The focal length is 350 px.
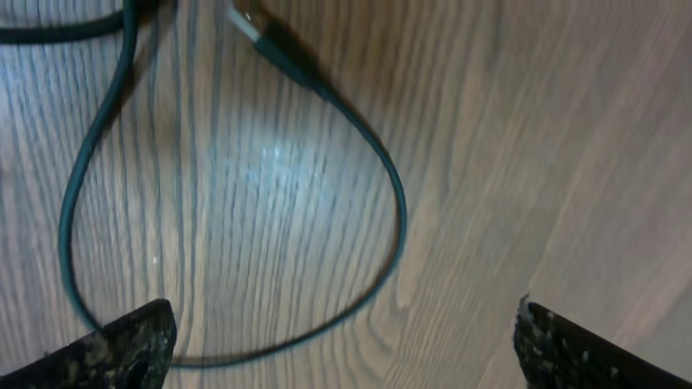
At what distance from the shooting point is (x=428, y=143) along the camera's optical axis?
175 millimetres

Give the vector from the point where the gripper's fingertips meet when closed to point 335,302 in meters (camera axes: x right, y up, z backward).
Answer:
(-0.006, -0.030, -0.114)

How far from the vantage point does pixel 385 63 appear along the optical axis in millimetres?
152

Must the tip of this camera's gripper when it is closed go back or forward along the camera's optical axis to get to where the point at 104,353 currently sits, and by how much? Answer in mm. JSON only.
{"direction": "back", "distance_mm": 27}

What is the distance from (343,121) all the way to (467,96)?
6.2 cm

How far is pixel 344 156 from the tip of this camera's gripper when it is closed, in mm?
89

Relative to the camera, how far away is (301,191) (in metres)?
0.171

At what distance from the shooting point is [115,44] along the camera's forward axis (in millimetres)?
126

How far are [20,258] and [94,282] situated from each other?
0.099 feet

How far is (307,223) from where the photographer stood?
0.590 feet

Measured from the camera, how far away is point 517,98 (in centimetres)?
17.6

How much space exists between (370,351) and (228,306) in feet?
0.337

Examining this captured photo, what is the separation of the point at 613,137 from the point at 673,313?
0.215m

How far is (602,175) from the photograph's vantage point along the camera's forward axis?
8.43 inches

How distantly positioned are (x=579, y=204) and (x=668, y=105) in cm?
7.3

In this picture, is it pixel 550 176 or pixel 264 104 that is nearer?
pixel 264 104

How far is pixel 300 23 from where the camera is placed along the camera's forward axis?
0.137 m

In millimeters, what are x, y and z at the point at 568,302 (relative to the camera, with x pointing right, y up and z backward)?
(169, -82, -266)

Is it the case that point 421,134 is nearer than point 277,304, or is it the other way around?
point 421,134

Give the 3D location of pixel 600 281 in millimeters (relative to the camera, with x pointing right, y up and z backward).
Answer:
(192, -66, -264)

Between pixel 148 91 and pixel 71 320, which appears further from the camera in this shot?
pixel 71 320

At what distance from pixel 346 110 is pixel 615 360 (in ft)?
0.407

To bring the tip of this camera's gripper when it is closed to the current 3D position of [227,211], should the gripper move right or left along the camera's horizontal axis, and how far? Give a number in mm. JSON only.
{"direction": "left", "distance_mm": 56}

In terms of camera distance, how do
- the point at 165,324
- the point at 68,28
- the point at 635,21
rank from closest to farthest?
the point at 165,324 < the point at 68,28 < the point at 635,21

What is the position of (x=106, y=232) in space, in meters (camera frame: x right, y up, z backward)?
(-0.109, -0.017, -0.158)

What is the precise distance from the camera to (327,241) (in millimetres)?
188

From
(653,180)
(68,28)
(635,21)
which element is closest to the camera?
(68,28)
